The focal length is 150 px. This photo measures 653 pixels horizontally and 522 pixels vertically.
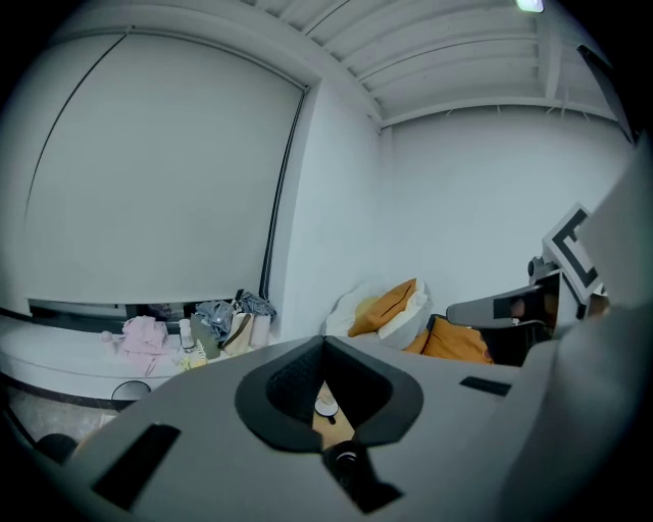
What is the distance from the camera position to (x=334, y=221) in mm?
1133

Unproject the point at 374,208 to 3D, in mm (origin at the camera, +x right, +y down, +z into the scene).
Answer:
(519, -581, 1503)

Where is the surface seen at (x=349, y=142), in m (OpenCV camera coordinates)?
(0.214, -1.066, 1.127)

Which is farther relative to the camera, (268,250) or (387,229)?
(387,229)

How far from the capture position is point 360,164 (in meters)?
1.263

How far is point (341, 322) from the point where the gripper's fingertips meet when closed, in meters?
1.050

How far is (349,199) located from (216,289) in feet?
3.899

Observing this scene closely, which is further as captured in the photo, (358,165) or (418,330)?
(358,165)

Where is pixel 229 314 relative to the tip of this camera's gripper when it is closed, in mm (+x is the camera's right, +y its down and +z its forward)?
(-509, 210, 602)

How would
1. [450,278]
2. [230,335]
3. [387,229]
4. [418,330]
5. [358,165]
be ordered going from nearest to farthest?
1. [230,335]
2. [418,330]
3. [450,278]
4. [358,165]
5. [387,229]

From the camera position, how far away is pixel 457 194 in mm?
1004

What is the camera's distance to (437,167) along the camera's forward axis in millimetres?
1107

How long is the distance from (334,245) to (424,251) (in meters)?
0.809

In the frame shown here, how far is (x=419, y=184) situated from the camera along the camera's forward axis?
1237mm

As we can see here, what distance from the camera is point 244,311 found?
2.719 ft

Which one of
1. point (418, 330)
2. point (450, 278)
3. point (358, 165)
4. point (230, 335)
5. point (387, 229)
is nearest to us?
point (230, 335)

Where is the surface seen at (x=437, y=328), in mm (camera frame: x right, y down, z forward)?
(843, 485, 959)

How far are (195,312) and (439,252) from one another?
6.182 ft

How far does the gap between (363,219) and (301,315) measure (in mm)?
1001

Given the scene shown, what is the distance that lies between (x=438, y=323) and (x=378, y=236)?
3.229 feet

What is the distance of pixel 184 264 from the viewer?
2.286 ft

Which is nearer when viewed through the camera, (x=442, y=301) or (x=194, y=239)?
(x=194, y=239)

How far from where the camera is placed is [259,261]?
104.8 centimetres

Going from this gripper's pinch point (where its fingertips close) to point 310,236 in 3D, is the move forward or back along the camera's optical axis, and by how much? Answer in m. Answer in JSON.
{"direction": "forward", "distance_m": 0.897}

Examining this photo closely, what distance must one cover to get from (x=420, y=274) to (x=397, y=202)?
2.441ft

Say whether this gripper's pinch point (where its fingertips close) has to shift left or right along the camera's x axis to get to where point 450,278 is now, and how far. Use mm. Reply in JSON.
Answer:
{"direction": "right", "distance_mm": 1015}

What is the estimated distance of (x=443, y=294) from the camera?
1.082 metres
